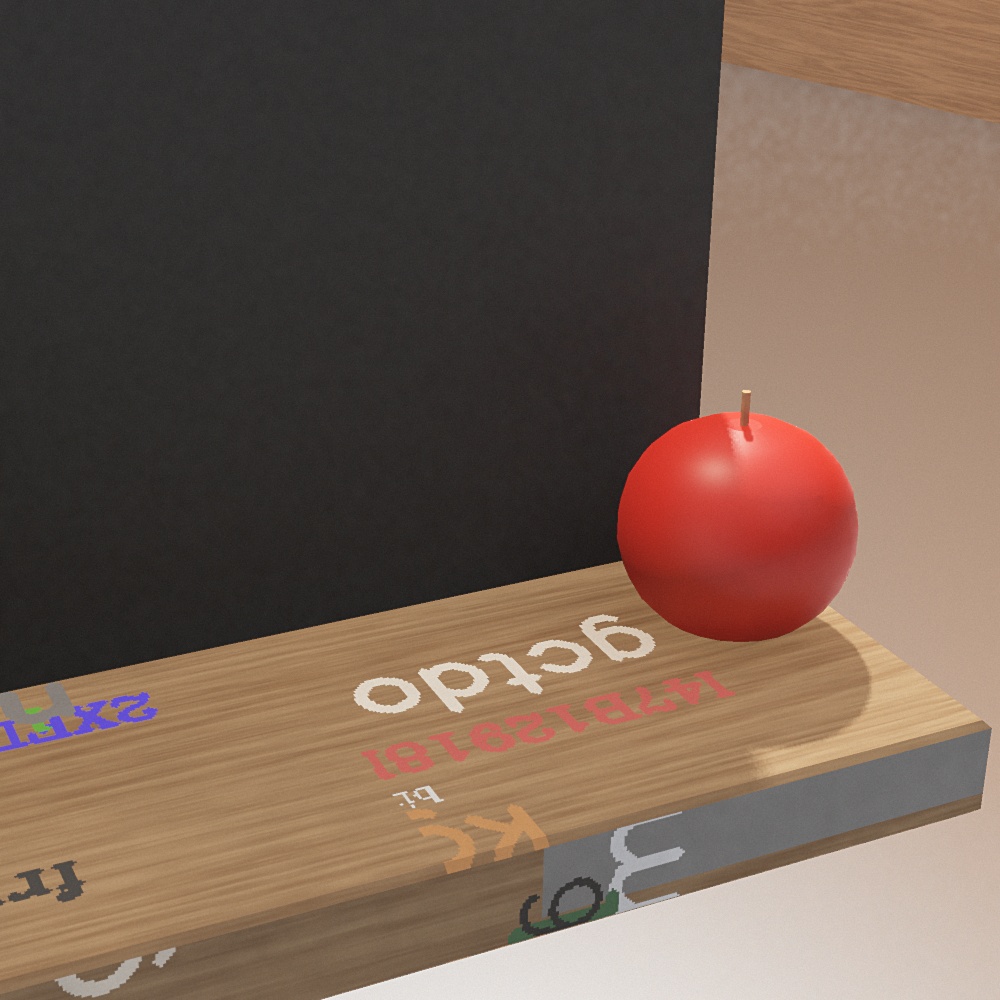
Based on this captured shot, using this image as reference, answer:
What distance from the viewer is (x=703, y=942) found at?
140.8 centimetres

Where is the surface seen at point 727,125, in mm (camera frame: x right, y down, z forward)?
(441, -725, 3721)

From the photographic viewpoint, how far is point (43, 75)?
1.542ft

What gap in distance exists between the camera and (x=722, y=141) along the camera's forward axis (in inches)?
141.90

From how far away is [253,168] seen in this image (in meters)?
0.504

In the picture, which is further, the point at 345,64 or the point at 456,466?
the point at 456,466

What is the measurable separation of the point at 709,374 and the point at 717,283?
38.1 centimetres

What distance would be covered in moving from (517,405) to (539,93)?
0.303 feet

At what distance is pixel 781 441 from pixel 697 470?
2.6 cm

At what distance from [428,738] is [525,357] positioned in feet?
0.396

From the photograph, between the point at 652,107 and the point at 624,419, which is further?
the point at 624,419

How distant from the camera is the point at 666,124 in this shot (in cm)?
55.5

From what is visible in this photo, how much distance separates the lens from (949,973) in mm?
1380

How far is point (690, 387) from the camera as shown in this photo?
1.952ft

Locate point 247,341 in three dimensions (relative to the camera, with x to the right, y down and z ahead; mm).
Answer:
(-69, -43, 522)

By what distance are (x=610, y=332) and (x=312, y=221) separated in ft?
0.341

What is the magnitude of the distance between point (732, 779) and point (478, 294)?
15.6 cm

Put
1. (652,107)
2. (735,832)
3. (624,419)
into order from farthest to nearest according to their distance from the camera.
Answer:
1. (624,419)
2. (652,107)
3. (735,832)

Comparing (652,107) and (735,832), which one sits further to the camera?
(652,107)

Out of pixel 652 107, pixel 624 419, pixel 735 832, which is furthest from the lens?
pixel 624 419

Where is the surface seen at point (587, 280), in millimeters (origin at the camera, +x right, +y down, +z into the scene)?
(26, -64, 563)

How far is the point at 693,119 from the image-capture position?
0.558m

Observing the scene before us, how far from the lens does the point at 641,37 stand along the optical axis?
0.540m
